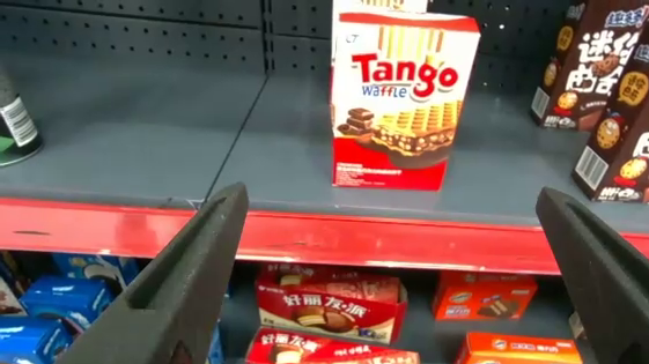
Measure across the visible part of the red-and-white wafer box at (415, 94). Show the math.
Real span ≈ 9.8 cm
Edge pixels: (331, 92), (465, 96)
Span in pixels = √((465 − 331)² + (96 − 92)²) = 134 px
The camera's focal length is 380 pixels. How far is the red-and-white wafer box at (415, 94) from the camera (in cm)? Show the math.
Depth = focal length × real span ÷ span in pixels = 380 × 9.8 ÷ 134 = 27.8 cm
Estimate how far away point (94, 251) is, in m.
0.297
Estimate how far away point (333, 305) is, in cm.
60.4
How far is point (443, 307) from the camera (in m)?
0.678
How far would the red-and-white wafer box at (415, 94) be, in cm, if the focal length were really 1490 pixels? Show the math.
Depth = focal length × real span ÷ span in pixels = 1490 × 9.8 ÷ 134 = 109.0 cm
